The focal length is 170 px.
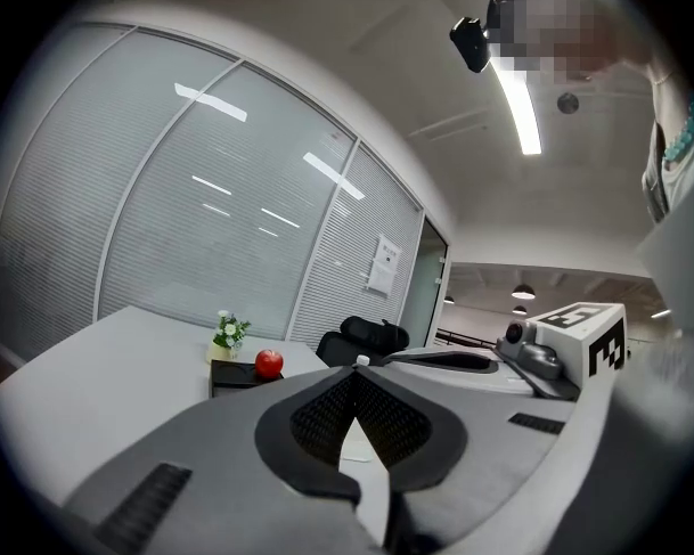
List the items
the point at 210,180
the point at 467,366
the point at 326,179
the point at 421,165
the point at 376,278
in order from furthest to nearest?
1. the point at 421,165
2. the point at 376,278
3. the point at 326,179
4. the point at 210,180
5. the point at 467,366

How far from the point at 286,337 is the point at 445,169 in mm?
3167

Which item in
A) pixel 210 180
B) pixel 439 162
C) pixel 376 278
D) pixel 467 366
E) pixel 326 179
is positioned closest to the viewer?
pixel 467 366

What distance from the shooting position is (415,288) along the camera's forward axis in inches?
102.18

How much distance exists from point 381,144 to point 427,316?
2.28 m

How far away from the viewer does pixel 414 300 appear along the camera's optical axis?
8.369 feet

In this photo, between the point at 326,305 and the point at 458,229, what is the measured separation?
260.5 centimetres

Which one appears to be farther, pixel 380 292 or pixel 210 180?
pixel 380 292

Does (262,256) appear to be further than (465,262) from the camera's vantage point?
No

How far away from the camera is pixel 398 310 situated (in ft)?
5.69

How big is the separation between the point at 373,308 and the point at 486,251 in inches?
80.46

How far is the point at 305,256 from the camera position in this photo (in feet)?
3.59

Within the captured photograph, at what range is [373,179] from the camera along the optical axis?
1410 millimetres

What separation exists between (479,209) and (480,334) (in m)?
3.61

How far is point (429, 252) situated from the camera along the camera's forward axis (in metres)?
2.62

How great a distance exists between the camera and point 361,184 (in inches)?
52.49

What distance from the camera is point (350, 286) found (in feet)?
4.37

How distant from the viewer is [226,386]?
0.33m

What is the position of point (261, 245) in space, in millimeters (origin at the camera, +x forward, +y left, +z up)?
(924, 488, 183)

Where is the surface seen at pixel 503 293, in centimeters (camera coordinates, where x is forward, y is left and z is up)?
(368.2, -426.3, -43.0)

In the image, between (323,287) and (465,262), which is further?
(465,262)

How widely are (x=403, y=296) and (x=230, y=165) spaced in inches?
71.25

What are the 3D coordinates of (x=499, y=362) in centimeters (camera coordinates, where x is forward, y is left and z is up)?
(10.3, -12.5, -7.1)
